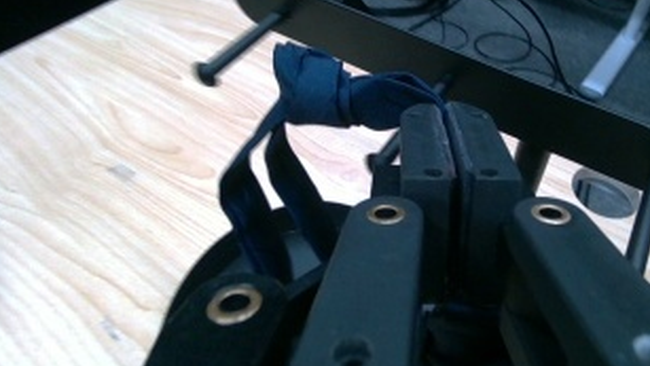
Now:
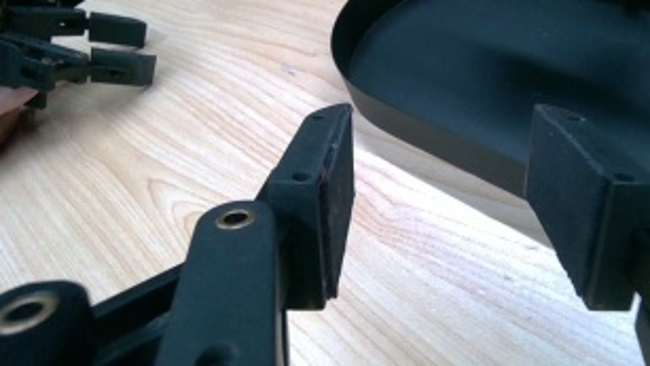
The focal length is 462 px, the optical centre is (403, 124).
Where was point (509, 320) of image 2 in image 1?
out of view
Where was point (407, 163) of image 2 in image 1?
out of view
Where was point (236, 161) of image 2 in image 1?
out of view
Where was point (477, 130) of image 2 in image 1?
out of view
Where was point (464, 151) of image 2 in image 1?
out of view
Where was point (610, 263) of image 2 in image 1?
on the gripper
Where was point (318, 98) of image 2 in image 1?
out of view
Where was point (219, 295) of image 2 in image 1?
on the gripper
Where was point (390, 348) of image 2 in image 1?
out of view
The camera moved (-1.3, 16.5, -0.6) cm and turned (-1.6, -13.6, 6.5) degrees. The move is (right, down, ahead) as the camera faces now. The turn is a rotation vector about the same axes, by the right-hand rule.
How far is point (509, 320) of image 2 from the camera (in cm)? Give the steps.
In image 1: out of view, so can't triangulate
Estimated depth ≈ 17.1 cm
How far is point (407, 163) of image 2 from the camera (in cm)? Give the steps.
In image 1: out of view, so can't triangulate
Estimated depth ≈ 23.2 cm
